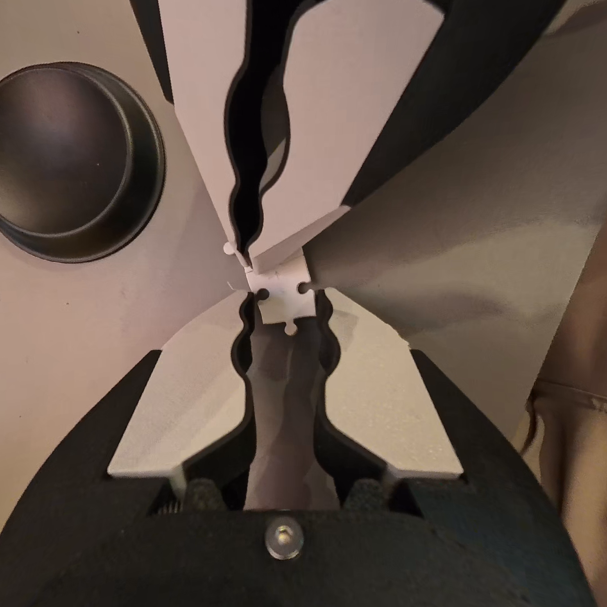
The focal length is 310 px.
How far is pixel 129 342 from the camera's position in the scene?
0.478 ft

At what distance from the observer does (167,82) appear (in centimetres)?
8.6

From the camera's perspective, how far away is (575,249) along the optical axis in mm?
147

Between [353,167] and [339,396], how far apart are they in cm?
5.6

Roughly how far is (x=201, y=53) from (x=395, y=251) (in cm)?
10.3

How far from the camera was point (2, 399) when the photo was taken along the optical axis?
145 millimetres

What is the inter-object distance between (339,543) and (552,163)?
0.173m

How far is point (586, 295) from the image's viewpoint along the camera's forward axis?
0.528ft

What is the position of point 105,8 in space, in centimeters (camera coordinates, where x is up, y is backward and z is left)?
(13.5, -14.7, 9.2)

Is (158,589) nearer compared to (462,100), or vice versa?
(158,589)

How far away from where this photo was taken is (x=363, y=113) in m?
0.069

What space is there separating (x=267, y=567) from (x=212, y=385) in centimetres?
4.4

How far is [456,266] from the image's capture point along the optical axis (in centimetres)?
14.7

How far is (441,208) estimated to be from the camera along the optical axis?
147 millimetres

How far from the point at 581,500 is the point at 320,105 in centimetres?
20.6

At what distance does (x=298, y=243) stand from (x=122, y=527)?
0.291ft

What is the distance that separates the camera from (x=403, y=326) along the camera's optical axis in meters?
0.146

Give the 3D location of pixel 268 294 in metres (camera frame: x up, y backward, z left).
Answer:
(0.004, -0.146, 0.017)

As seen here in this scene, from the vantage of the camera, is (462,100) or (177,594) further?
(462,100)

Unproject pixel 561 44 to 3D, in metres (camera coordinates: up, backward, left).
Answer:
(0.110, -0.148, -0.109)
